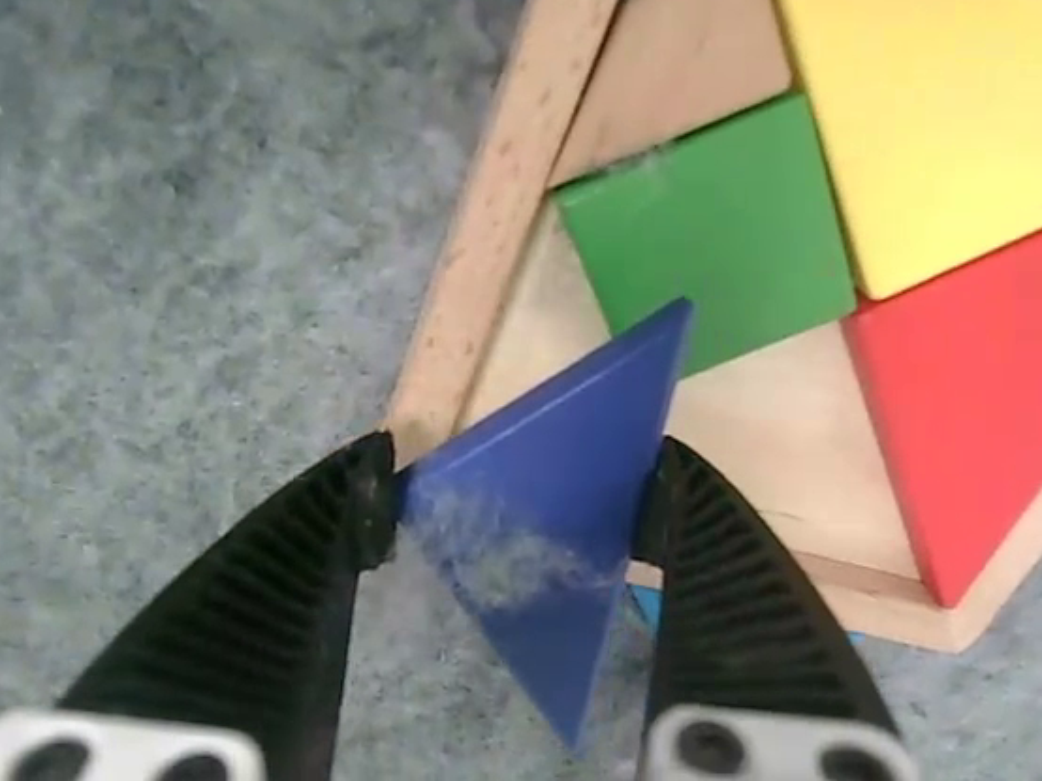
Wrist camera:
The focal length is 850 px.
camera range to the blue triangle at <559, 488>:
12.4 centimetres
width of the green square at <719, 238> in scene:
3.7 centimetres
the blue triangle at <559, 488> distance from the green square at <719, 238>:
4.3 centimetres
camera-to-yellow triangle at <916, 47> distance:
11.3 centimetres
